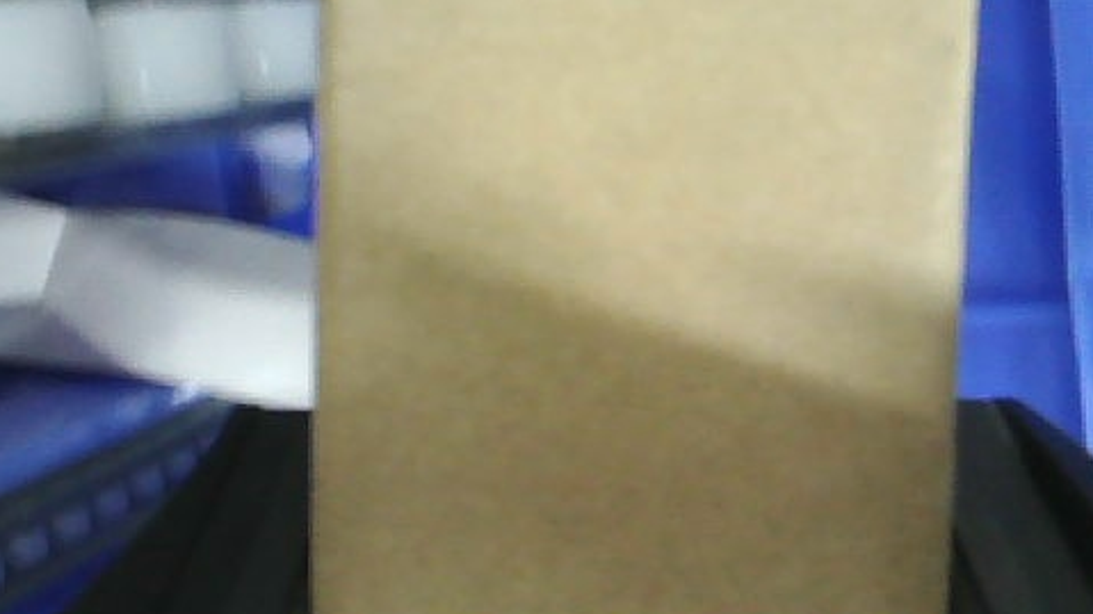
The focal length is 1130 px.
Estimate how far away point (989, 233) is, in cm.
31.3
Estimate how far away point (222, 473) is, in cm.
9.2
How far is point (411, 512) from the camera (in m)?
0.08
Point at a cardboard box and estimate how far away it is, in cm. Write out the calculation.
Location: (646, 119)
Opposite edges: (320, 209), (964, 209)
Size in the image = 964 - 320 = 644 px
Real size ≈ 4.8 cm
Distance = focal length * real size / size in the image = 1130 * 4.8 / 644 = 8.4 cm
